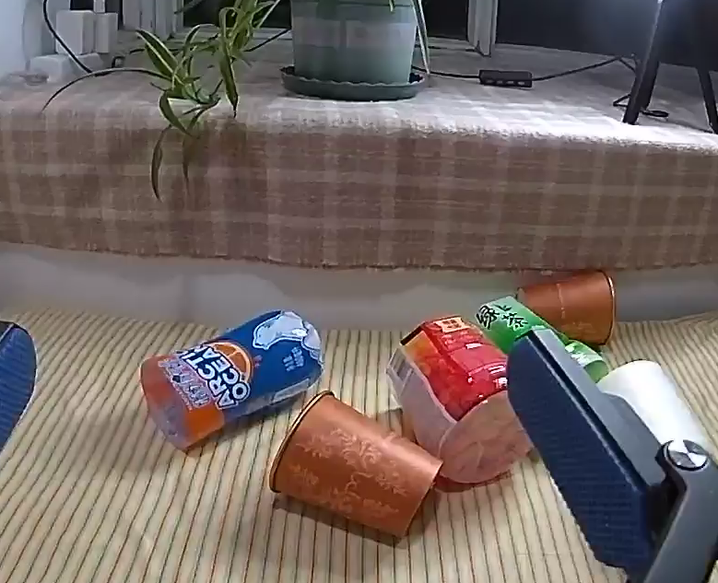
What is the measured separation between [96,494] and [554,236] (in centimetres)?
43.0

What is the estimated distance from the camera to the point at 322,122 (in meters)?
0.44

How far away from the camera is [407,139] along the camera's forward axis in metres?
0.45

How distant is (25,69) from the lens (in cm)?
52.5

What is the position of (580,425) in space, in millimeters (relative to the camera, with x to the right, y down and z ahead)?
(37, 23, 87)

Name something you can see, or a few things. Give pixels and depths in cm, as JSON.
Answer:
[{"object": "blue-orange can", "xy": [231, 374], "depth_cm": 37.0}, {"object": "orange patterned cup", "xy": [353, 466], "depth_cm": 30.7}, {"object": "potted plant", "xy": [353, 19], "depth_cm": 48.9}, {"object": "checked cloth", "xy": [393, 176], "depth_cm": 46.6}]

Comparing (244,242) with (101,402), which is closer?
(101,402)

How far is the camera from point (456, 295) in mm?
531

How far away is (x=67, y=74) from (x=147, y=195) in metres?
0.23

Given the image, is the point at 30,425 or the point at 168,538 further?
the point at 30,425

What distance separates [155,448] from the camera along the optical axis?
0.37 m

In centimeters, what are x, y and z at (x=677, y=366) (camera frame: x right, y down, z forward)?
(31.2, 8.7, 49.0)

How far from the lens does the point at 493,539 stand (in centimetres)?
32.7

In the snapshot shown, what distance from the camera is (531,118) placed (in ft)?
1.66

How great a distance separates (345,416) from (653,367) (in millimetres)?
226

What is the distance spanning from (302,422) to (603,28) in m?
1.24

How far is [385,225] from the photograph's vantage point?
48.7cm

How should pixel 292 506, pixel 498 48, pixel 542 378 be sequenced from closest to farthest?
pixel 542 378 < pixel 292 506 < pixel 498 48
